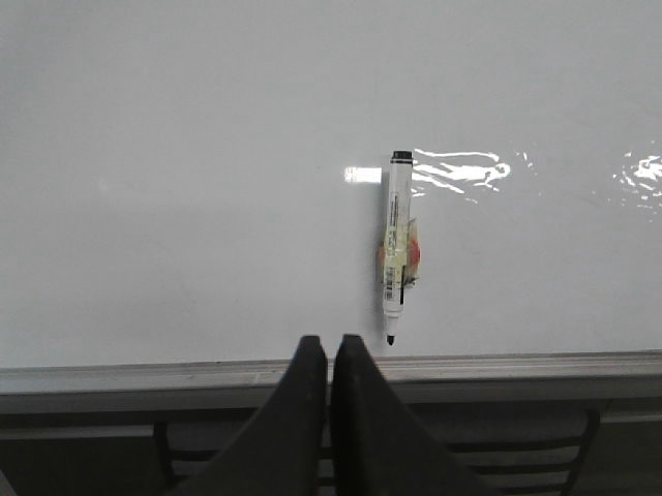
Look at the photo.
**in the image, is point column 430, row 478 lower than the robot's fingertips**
yes

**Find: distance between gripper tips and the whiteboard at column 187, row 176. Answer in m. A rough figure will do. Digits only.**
0.27

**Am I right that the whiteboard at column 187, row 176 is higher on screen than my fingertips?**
yes

